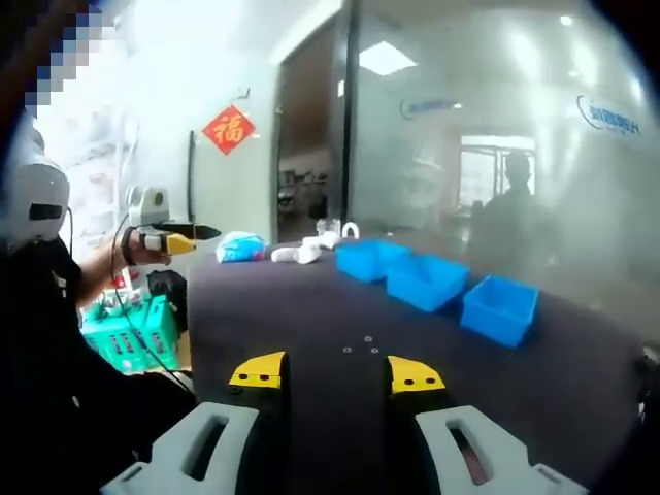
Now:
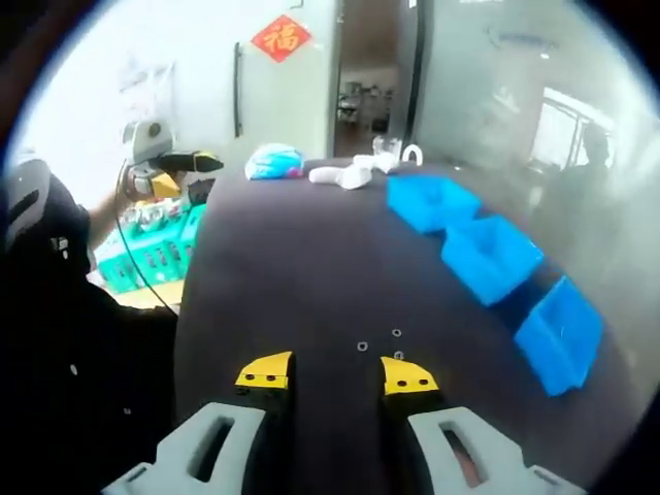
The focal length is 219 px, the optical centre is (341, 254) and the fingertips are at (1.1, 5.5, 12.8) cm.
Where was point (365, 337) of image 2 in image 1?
[348, 344]
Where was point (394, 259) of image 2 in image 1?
[353, 300]
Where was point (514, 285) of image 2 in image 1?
[450, 293]
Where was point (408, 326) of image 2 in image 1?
[376, 334]
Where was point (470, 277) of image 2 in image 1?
[413, 297]
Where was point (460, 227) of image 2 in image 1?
[397, 267]
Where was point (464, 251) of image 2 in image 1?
[403, 280]
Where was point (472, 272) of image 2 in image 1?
[413, 293]
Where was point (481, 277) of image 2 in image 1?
[421, 294]
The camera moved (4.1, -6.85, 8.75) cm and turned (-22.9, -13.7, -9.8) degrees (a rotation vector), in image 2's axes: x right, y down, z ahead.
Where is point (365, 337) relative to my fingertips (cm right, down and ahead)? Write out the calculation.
Match in image 1: (348, 344)
Lens distortion: small
Corrected for the turn = (348, 344) rotated by (22.9, 13.7, 9.8) degrees = (392, 257)
Parallax in y = 257 - 337 = -80 px
Pixels from centre = 257 - 254 = 3 px
Depth = (focal length · move down - pixels from centre · move ahead) / parallax = (219 · (-6.85) - 3 · 8.75) / (-80) = (-1500.15 - 26.25) / (-80) = -1526.4 / (-80) = 19.1 cm
Right of the camera ≈ 2.2 cm
Down from the camera ≈ 7.7 cm
From the fingertips = (right, down, depth) - fingertips = (2.2, 7.7, 19.1) - (1.1, 5.5, 12.8) = (1.1, 2.2, 6.3) cm
Between the fingers? no
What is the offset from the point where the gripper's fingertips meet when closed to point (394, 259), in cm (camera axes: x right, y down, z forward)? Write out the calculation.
Match in image 1: (353, 300)
Lens distortion: small
Corrected for the turn = (353, 300) rotated by (22.9, 13.7, 9.8) degrees = (407, 218)
Parallax in y = 218 - 259 = -41 px
Pixels from centre = 218 - 254 = -36 px
Depth = (focal length · move down - pixels from centre · move ahead) / parallax = (219 · (-6.85) - (-36) · 8.75) / (-41) = (-1500.15 - (-315)) / (-41) = -1185.15 / (-41) = 28.9 cm
Right of the camera = (x - centre x) · depth / focal length = (394 - 341) · 28.9 / 219 = 7.0 cm
Down from the camera = (y - centre y) · depth / focal length = (259 - 254) · 28.9 / 219 = 0.7 cm
From the fingertips = (right, down, depth) - fingertips = (7.0, 0.7, 28.9) - (1.1, 5.5, 12.8) = (5.9, -4.8, 16.1) cm
Between the fingers? no
